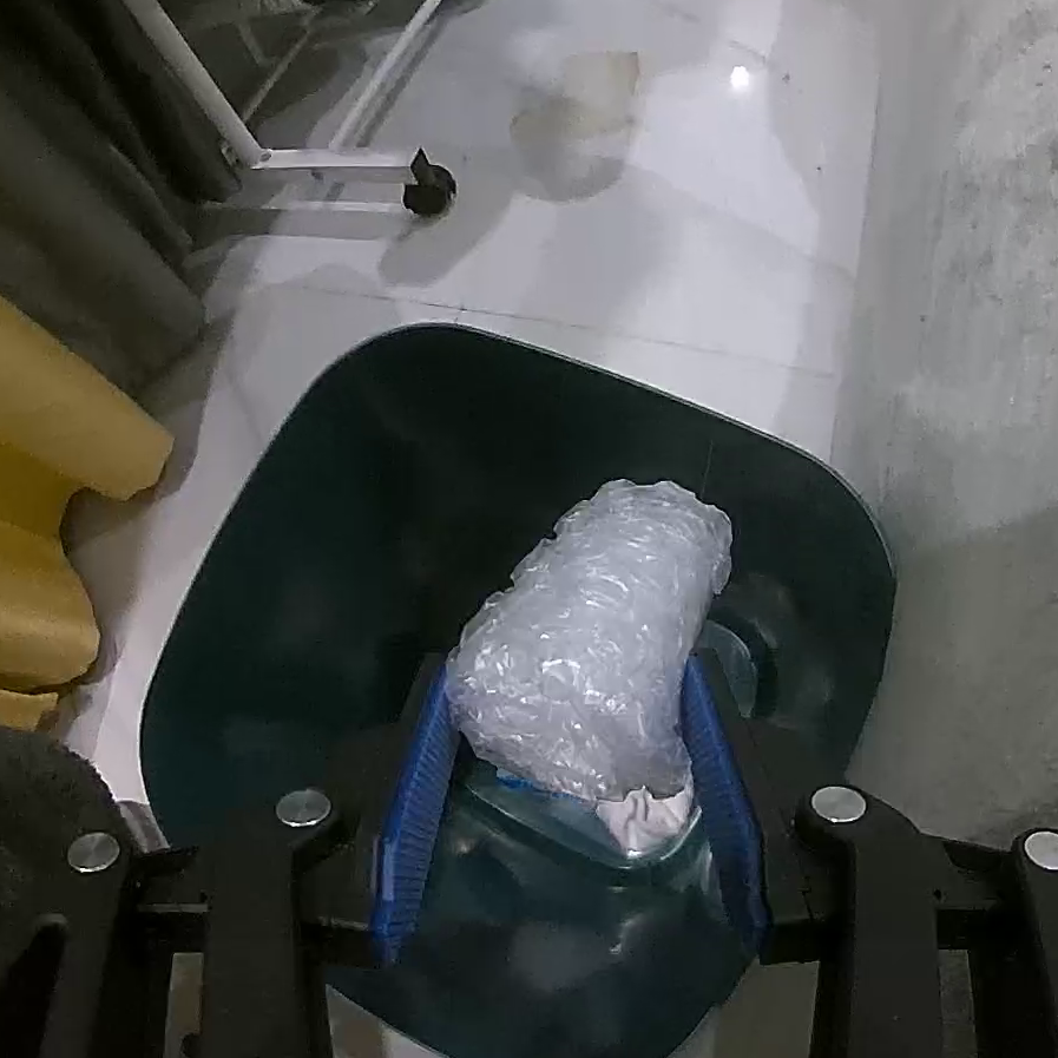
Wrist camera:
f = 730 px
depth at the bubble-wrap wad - 11.4 cm
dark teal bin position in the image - x=289, y=580
